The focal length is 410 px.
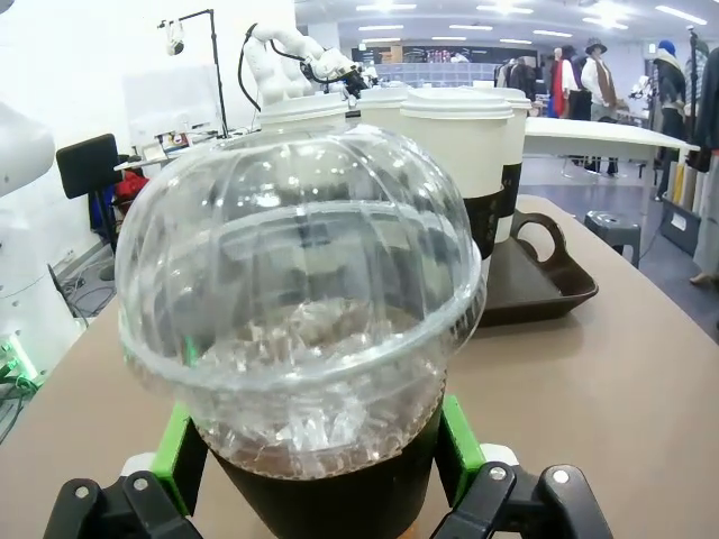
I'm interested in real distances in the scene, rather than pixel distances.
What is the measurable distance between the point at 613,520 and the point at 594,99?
16.579ft

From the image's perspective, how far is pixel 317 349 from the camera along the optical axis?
64 mm

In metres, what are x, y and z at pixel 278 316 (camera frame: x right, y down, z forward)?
(-0.013, 0.006, 0.064)

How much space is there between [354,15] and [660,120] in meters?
4.000

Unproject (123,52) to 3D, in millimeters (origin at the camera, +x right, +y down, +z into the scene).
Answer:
(-1699, -1636, 2232)

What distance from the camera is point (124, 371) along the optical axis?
297 mm

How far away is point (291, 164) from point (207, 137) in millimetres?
2317

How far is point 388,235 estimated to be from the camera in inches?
2.67

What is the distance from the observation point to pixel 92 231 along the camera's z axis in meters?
3.017

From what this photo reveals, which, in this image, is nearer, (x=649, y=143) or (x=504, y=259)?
(x=504, y=259)

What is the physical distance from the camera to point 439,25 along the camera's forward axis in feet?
15.333

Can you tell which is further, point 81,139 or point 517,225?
point 81,139

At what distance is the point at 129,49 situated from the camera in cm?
224.0

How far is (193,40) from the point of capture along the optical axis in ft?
6.445

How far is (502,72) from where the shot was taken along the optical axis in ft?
16.050

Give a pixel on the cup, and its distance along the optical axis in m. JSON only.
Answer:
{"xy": [305, 325], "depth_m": 0.064}

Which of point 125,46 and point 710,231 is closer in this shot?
point 710,231

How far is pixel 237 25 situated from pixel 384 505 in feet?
8.861
